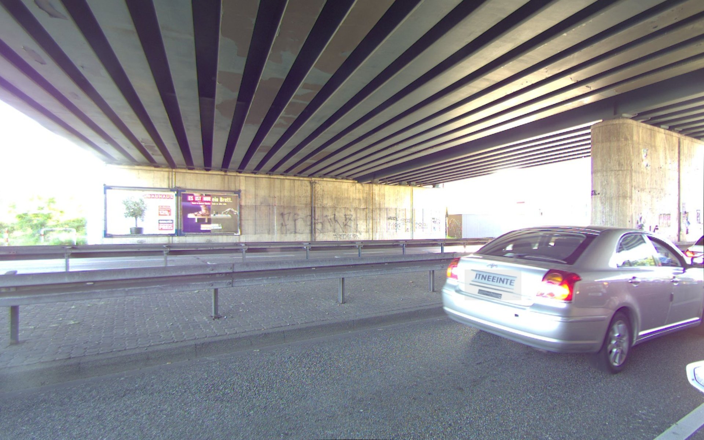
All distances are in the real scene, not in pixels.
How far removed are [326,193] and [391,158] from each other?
7279 millimetres

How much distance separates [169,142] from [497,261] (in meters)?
17.6

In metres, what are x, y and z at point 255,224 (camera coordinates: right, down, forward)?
(-7.00, 0.10, 25.42)

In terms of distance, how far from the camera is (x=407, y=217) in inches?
1277

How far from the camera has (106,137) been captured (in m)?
18.1

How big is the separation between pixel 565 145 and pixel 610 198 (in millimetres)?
7590

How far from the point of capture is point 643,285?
397cm

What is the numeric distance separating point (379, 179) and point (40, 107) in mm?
25649

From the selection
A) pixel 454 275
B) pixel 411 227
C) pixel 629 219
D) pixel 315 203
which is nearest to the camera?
pixel 454 275

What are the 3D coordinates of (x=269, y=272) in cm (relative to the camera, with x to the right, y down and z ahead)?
(-116, 66, 491)

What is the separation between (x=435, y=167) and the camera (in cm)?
2603

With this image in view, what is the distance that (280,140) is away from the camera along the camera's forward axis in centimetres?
1930

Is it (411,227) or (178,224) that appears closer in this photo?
(178,224)

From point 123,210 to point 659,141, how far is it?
2640 cm

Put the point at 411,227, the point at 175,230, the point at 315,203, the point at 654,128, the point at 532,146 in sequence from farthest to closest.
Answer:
the point at 411,227 → the point at 315,203 → the point at 175,230 → the point at 532,146 → the point at 654,128

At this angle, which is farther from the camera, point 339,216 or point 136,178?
point 339,216

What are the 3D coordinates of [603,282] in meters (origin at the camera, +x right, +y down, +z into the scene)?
(2.46, 0.57, 3.57)

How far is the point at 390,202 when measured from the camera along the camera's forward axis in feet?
103

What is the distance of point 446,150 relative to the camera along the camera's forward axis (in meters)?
21.8

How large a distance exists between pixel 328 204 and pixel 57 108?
59.8 ft

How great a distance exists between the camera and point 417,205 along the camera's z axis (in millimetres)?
32855

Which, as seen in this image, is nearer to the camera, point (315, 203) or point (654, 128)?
point (654, 128)

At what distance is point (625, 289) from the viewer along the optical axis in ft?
12.3
